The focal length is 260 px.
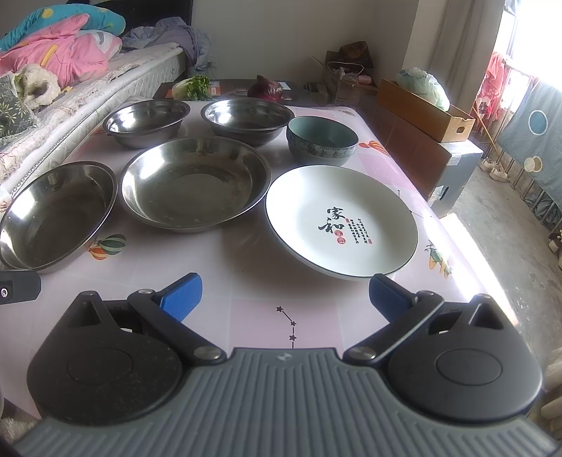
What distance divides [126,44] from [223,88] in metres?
0.876

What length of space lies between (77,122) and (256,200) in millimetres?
600

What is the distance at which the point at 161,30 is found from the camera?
124.5cm

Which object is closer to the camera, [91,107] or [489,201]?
[91,107]

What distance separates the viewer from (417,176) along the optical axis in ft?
3.243

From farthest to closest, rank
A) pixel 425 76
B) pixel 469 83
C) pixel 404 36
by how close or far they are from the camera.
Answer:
1. pixel 404 36
2. pixel 469 83
3. pixel 425 76

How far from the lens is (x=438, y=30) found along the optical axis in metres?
1.115

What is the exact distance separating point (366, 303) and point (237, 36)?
2006 millimetres

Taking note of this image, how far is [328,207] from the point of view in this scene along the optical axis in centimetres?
34.5

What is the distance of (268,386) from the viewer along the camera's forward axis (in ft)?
0.148

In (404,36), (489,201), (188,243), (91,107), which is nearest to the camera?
(188,243)

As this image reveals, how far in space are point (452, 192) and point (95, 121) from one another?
1.438 m

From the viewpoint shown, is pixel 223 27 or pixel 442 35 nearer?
pixel 442 35

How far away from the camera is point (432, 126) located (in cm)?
87.0

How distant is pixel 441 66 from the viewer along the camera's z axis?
3.997 feet

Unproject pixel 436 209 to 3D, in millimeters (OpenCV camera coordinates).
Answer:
(705, -20, 1076)

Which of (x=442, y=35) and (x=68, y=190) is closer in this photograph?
(x=68, y=190)

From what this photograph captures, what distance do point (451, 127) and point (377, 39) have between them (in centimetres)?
111.2

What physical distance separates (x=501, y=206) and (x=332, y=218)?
186.4cm

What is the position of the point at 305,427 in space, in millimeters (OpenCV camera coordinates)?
(4, 38, 35)

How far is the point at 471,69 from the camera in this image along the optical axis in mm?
1030

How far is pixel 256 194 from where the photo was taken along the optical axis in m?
0.311

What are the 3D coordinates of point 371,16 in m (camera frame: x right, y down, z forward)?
(0.661, -1.501, 1.503)
